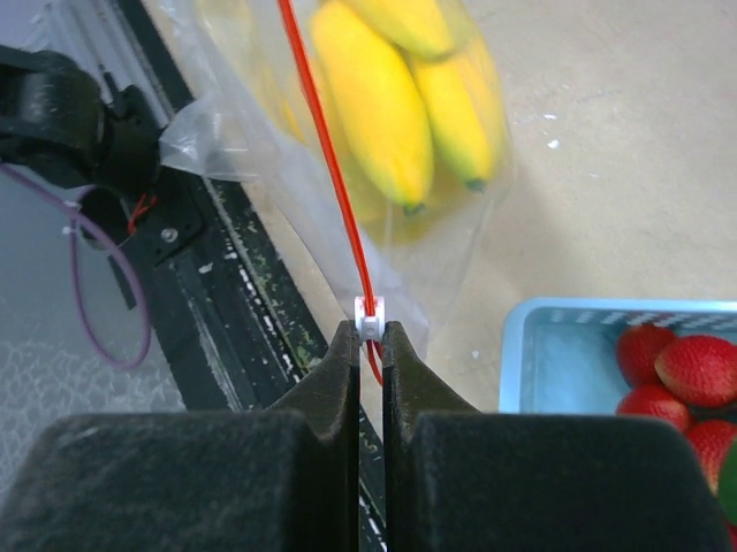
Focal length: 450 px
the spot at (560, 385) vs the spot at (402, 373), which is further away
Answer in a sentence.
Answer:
In terms of distance to the camera, between the spot at (560, 385) and the spot at (402, 373) the larger belongs to the spot at (560, 385).
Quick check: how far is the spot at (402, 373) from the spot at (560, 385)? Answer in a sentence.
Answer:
The distance separating the spot at (402, 373) and the spot at (560, 385) is roughly 0.244 m.
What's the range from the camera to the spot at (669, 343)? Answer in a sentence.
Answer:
The range from the camera to the spot at (669, 343) is 0.246 m.
